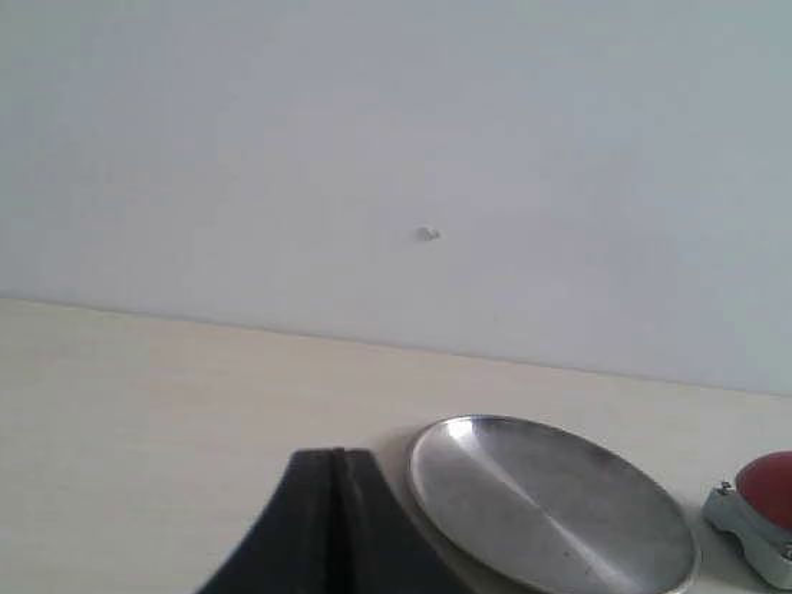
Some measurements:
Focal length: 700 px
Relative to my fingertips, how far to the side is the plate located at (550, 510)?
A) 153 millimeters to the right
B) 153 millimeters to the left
A)

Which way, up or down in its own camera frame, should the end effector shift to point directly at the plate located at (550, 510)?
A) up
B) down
B)

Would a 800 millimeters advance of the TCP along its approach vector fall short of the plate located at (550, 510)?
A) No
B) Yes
A)

